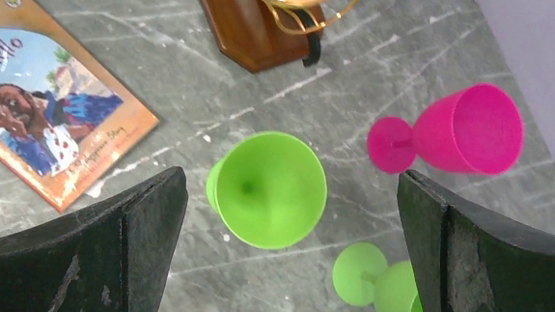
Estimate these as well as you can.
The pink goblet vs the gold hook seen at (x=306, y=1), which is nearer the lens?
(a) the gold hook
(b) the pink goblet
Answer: a
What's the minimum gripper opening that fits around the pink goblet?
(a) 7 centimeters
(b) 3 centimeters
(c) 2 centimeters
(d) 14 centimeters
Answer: a
